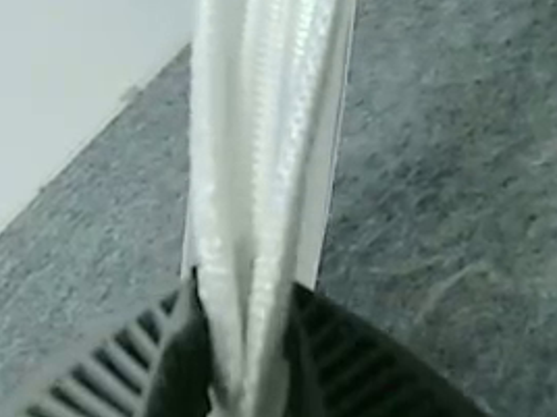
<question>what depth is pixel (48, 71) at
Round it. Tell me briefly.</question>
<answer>About 45 centimeters.</answer>
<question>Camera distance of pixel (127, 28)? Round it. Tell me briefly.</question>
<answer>That's 47 centimeters.</answer>
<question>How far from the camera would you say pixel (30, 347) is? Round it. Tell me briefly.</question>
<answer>The camera is 36 centimeters from pixel (30, 347).</answer>
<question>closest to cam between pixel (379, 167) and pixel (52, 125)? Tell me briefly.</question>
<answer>That's pixel (379, 167).</answer>
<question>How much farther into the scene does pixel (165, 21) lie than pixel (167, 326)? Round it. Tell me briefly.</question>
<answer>36 centimeters farther.</answer>
